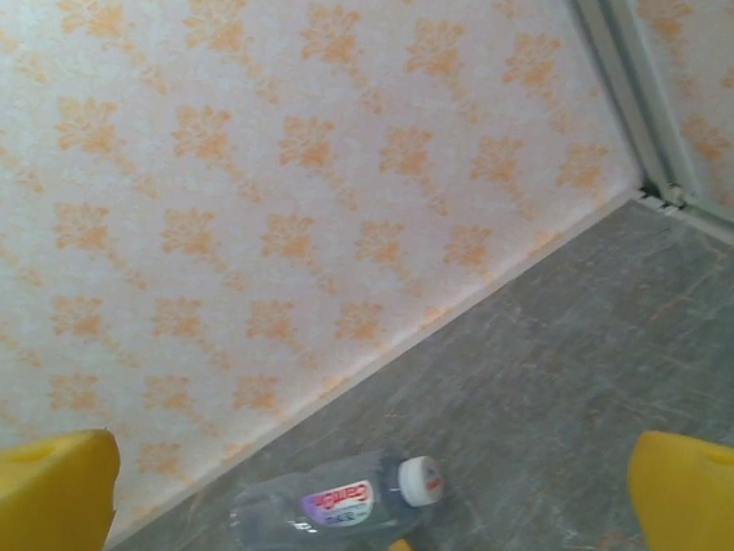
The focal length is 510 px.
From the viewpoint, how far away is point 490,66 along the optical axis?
463mm

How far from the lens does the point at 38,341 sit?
51.0 centimetres

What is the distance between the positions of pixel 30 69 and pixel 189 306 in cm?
24.5

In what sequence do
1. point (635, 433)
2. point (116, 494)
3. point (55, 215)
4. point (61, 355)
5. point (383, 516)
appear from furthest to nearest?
point (116, 494), point (61, 355), point (55, 215), point (383, 516), point (635, 433)

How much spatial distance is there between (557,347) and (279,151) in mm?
299

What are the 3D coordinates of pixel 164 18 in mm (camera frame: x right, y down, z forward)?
(-164, -208, 406)

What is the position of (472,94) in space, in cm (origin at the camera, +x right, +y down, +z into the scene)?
(9.9, -17.0, 47.1)

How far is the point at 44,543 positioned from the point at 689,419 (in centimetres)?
34.6

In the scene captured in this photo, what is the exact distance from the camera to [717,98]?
393 mm

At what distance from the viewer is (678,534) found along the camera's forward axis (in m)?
0.08

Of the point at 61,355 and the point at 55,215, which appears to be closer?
the point at 55,215

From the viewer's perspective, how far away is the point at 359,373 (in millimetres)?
575

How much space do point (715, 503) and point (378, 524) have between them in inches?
12.67

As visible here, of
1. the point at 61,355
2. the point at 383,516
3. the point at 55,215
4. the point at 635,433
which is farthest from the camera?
the point at 61,355

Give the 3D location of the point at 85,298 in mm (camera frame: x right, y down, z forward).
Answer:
(-276, 22, 499)

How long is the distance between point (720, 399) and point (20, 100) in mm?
561

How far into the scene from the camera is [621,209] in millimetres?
490

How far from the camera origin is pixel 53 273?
483 mm

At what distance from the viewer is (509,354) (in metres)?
0.44

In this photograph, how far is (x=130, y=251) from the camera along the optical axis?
19.15 inches

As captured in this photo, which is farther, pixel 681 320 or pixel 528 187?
pixel 528 187

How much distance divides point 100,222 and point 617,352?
45.7 cm

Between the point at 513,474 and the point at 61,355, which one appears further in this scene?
the point at 61,355
